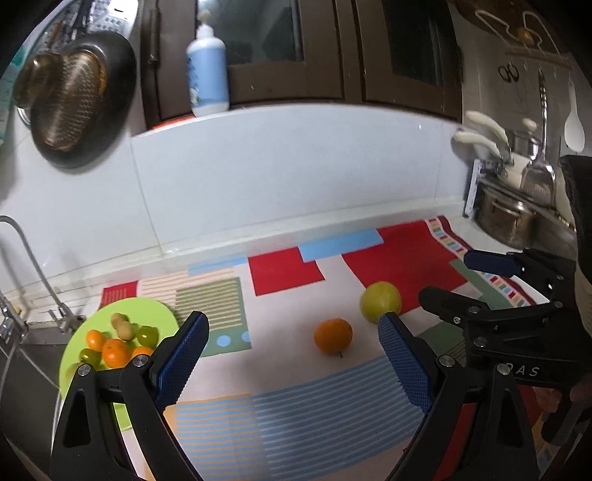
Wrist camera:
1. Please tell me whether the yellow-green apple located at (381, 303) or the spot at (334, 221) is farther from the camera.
The spot at (334, 221)
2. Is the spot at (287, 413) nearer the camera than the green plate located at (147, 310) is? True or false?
True
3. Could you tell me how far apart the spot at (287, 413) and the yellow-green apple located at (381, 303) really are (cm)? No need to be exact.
15cm
